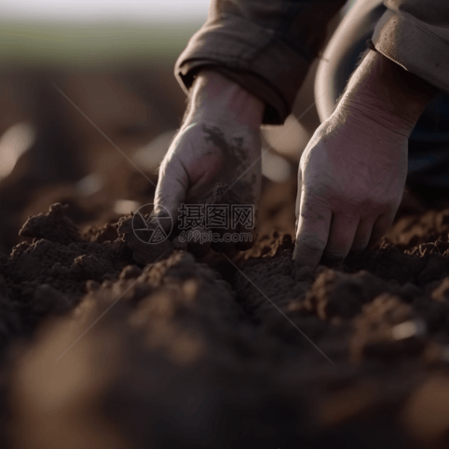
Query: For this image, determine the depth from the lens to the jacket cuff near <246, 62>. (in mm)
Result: The range from the camera to the jacket cuff near <246, 62> is 636 millimeters.
